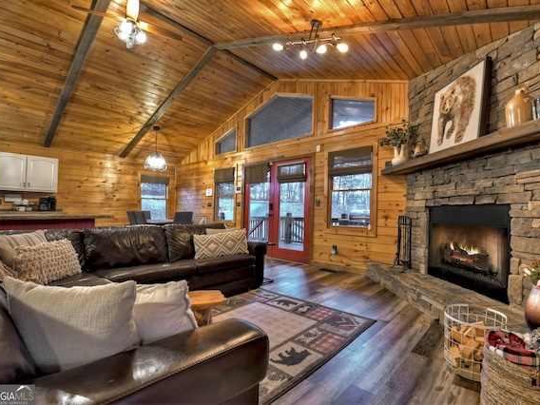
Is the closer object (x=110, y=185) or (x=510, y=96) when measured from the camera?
(x=510, y=96)

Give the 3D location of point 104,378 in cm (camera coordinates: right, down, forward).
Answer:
(-45, 48, 79)

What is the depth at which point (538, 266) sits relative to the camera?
1956mm

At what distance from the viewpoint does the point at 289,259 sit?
18.7 ft

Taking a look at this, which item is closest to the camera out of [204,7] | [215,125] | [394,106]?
[204,7]

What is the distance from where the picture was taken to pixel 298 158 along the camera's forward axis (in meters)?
5.61

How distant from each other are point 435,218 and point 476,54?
189 centimetres

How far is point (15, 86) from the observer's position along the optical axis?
4766mm

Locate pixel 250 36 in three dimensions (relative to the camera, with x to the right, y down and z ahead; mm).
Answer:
(-276, -2394, 4150)

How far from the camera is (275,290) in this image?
3.74 metres

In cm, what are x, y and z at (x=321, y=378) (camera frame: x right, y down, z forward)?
(34, 113, 184)

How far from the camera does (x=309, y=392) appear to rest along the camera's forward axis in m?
1.71

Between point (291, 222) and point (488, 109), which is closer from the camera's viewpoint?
point (488, 109)

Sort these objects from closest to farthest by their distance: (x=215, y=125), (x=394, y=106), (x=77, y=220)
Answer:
1. (x=394, y=106)
2. (x=77, y=220)
3. (x=215, y=125)

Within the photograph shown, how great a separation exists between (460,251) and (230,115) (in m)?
5.59

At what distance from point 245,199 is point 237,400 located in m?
5.72

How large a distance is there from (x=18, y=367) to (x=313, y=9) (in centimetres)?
358

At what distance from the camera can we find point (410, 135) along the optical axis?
12.8 ft

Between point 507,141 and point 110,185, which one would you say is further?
point 110,185

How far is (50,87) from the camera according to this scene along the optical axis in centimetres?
494

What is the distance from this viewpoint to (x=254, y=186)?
21.5ft

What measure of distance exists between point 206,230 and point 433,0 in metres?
3.54

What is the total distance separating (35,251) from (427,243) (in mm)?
4134
